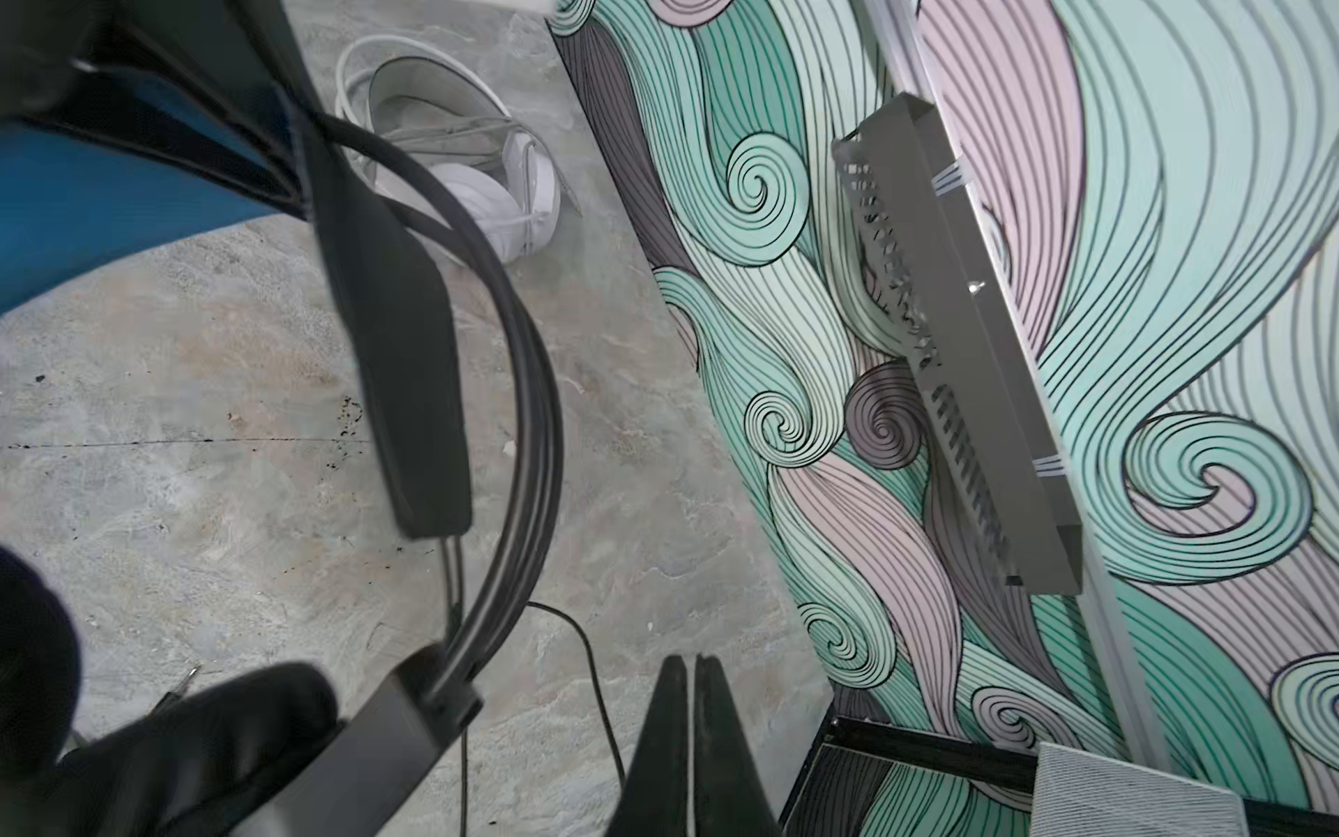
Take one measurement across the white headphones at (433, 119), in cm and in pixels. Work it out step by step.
Real size ~ 26.4 cm
Edge pixels: (349, 45), (555, 226)
Apparent size = sqrt((555 - 349)**2 + (226 - 45)**2) = 274 px
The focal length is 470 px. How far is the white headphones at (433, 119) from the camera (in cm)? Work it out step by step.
Depth = focal length * real size / apparent size = 470 * 26.4 / 274 = 45.3 cm
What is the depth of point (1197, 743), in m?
0.491
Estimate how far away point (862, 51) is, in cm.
48.4
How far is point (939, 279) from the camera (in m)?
0.366
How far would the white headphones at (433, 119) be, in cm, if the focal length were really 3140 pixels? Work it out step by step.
Depth = focal length * real size / apparent size = 3140 * 26.4 / 274 = 302.5 cm
